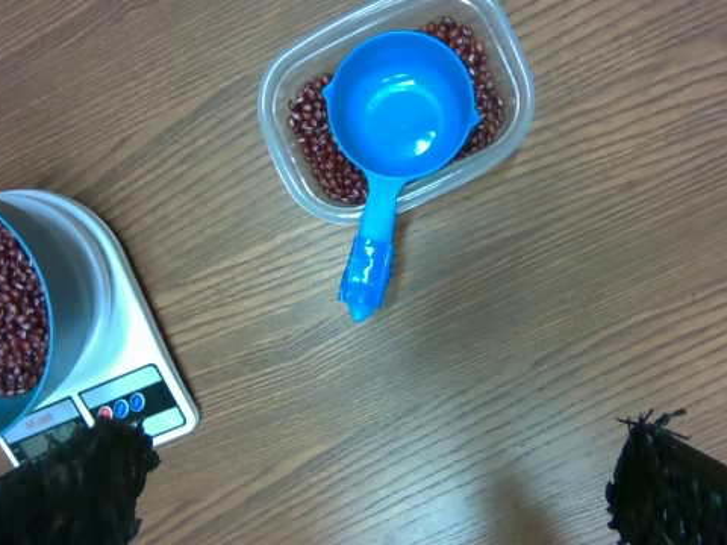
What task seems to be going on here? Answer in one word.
Weighing
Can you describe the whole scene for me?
A wooden table is seen from above, with a clear plastic container of dark red beans and a blue scoop resting on it near the top. On the left, a bluish container with more of the beans sits on a white and silver digital scale. Dark gripper fingers with ragged tips show at the two lower corners.
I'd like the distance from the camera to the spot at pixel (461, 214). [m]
0.363 m
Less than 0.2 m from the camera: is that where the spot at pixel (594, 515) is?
no
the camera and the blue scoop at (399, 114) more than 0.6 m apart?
no
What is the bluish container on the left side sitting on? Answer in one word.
Scale
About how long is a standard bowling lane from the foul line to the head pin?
It is about 18.3 meters, or 60 feet, long.
